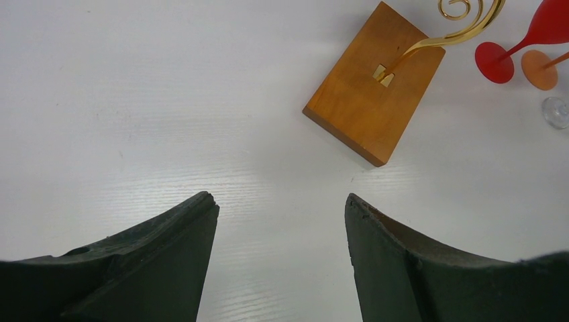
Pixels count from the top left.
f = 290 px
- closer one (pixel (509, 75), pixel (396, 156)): Pixel (396, 156).
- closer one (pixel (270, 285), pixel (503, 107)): Pixel (270, 285).
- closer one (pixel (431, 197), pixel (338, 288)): Pixel (338, 288).
